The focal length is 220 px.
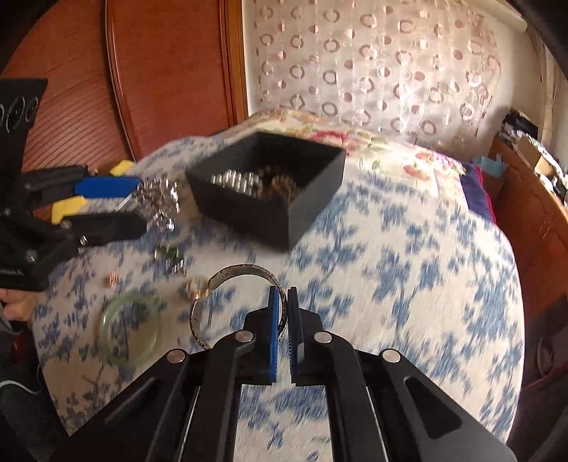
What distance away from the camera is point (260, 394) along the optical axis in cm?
12.1

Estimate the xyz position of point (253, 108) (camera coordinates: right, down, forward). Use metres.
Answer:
(-0.320, -1.432, 2.063)

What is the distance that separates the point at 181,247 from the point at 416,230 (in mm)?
257

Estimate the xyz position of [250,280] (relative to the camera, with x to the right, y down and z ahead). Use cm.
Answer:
(-2.7, 3.5, 18.3)

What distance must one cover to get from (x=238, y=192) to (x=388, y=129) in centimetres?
202.3

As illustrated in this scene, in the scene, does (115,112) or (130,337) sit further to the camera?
(115,112)

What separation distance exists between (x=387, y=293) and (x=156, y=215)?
0.19 meters

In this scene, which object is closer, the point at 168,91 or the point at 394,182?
the point at 394,182

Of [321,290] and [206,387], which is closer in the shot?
[206,387]

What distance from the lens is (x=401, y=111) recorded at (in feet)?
4.79

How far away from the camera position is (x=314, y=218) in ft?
0.72

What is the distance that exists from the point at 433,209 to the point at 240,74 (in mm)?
2293

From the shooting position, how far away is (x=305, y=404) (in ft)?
0.38

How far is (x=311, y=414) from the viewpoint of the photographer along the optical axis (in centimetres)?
11.0

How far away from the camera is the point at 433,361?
4.80 inches

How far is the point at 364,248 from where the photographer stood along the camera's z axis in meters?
0.20

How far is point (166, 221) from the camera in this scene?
0.12 meters

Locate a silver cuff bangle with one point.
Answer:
[245,275]

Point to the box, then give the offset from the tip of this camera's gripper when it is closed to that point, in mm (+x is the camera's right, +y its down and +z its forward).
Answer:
(270, 192), offset (-15, -90, 114)

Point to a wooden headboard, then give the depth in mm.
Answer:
[170, 71], 702 mm
